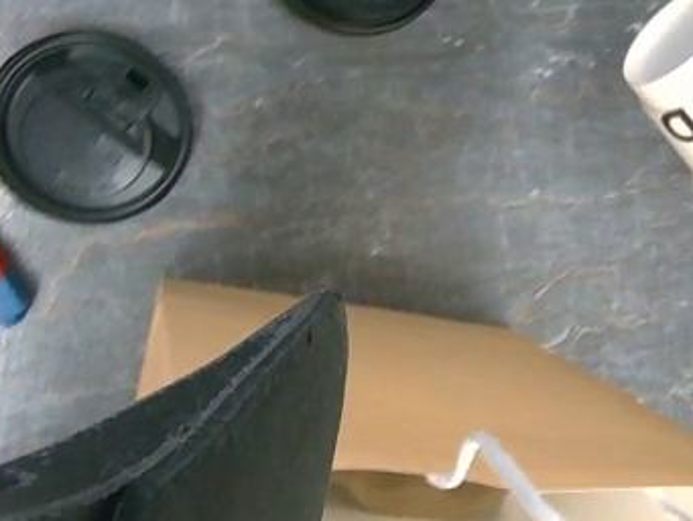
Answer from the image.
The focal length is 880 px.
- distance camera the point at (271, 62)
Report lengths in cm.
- 49.4 cm or so.
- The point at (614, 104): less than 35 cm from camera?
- no
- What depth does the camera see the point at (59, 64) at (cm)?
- The camera is 44.8 cm from the point at (59, 64).
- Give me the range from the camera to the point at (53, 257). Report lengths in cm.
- Close to 48.7 cm.
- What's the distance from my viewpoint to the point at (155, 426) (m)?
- That's 0.096 m.
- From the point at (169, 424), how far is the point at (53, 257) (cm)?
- It's about 41.2 cm.
